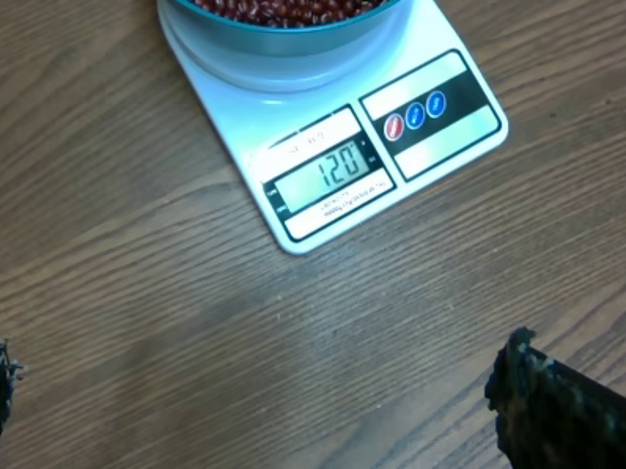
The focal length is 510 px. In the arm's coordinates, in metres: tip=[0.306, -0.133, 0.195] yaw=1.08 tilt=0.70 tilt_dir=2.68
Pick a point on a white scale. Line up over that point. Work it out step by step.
White scale: at (353, 121)
Going straight down, the gripper lands at: (265, 330)
Error right in the picture: about 0.050 m
Error up in the picture: about 0.118 m
Picture right, in the arm's axes = (cos(yaw), sin(yaw)) = (cos(1.08), sin(1.08)) = (0.471, 0.882)
Picture up, in the arm's axes = (-sin(yaw), cos(yaw)) = (-0.882, 0.471)
Move = error right * picture right + error up * picture up = 0.050 * (0.471, 0.882) + 0.118 * (-0.882, 0.471) = (-0.081, 0.100) m
Target = tip + move = (0.306, -0.133) + (-0.081, 0.100) = (0.225, -0.033) m
Distance to move = sqrt((-0.081)^2 + 0.100^2) = 0.129 m
Lined up to begin with (within 0.02 m)? 0.129 >= 0.02, so no
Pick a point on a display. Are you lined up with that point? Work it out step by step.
Display: at (338, 167)
Going straight down, the gripper lands at: (265, 330)
Error right in the picture: about 0.042 m
Error up in the picture: about 0.091 m
Picture right, in the arm's axes = (cos(yaw), sin(yaw)) = (cos(1.08), sin(1.08)) = (0.471, 0.882)
Picture up, in the arm's axes = (-sin(yaw), cos(yaw)) = (-0.882, 0.471)
Move = error right * picture right + error up * picture up = 0.042 * (0.471, 0.882) + 0.091 * (-0.882, 0.471) = (-0.060, 0.080) m
Target = tip + move = (0.306, -0.133) + (-0.060, 0.080) = (0.246, -0.053) m
Distance to move = sqrt((-0.060)^2 + 0.080^2) = 0.100 m
Lined up (within 0.02 m)? 0.100 >= 0.02, so no
